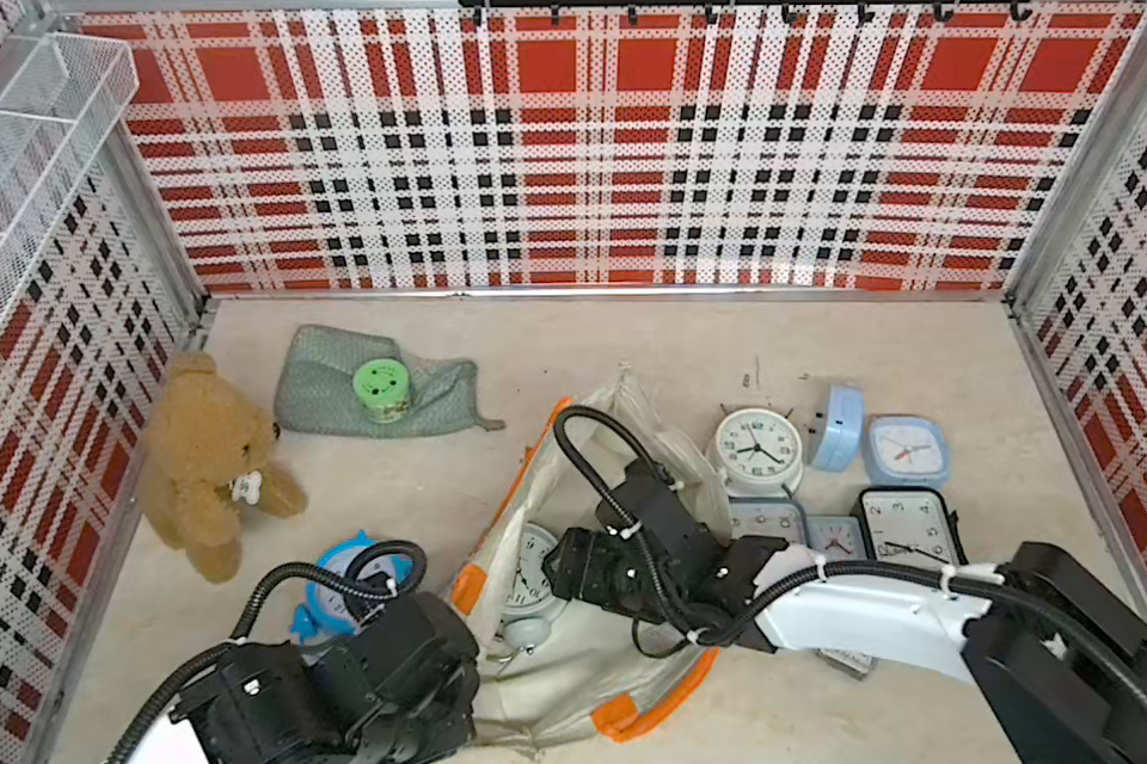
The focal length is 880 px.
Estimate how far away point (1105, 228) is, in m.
1.089
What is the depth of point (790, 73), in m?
1.021
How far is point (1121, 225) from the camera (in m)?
1.058
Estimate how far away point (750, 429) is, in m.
1.032
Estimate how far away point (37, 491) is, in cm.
92.7
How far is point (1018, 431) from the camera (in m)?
1.080
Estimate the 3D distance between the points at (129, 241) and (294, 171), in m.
0.229
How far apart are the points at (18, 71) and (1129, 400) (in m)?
1.255
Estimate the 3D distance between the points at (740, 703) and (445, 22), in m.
0.786
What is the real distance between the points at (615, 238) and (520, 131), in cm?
22.4
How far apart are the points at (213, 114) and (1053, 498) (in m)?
1.096
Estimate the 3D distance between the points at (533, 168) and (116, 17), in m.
0.496
